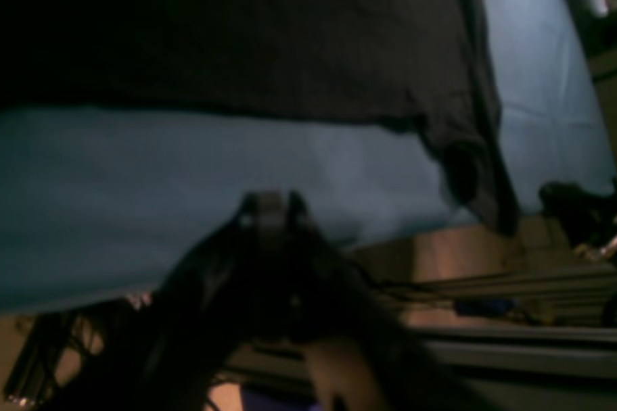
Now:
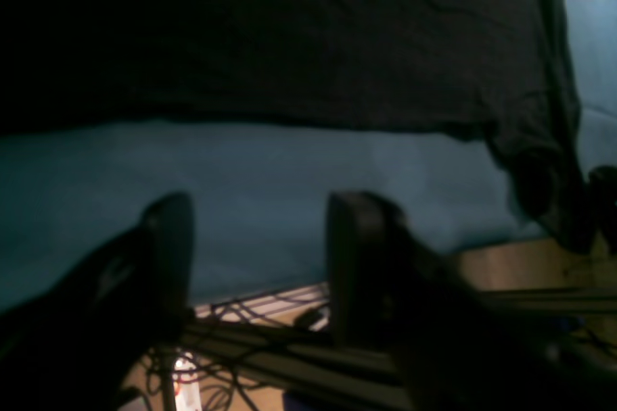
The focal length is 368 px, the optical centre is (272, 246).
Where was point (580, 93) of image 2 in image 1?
[500, 94]
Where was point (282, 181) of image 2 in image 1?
[220, 168]
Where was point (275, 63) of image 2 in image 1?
[209, 55]
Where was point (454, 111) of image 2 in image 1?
[387, 106]
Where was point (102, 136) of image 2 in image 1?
[26, 120]
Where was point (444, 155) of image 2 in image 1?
[379, 147]
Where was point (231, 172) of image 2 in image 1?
[167, 159]
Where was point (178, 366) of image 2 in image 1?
hidden
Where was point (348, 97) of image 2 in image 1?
[283, 89]
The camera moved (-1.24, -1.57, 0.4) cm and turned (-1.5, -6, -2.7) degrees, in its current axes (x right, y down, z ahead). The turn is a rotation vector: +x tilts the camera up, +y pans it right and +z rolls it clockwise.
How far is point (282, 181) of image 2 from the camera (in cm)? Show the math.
In image 1: (220, 168)
Lens distortion: small
With the camera's turn undone = (220, 168) rotated by (1.5, 6, 2.7) degrees = (263, 157)
Shift in y = 157 - 181 = -24 px
Pixels from centre = 157 - 246 = -89 px
Depth = (focal length · move down - pixels from centre · move ahead) / shift = (368 · (-1.57) - (-89) · 0.4) / (-24) = (-577.76 - (-35.6)) / (-24) = -542.16 / (-24) = 22.6 cm
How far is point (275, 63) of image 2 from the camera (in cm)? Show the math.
In image 1: (209, 55)
Lens distortion: small
With the camera's turn undone = (209, 55) rotated by (1.5, 6, 2.7) degrees = (257, 43)
Shift in y = 43 - 63 = -20 px
Pixels from centre = 43 - 246 = -203 px
Depth = (focal length · move down - pixels from centre · move ahead) / shift = (368 · (-1.57) - (-203) · 0.4) / (-20) = (-577.76 - (-81.2)) / (-20) = -496.56 / (-20) = 24.8 cm
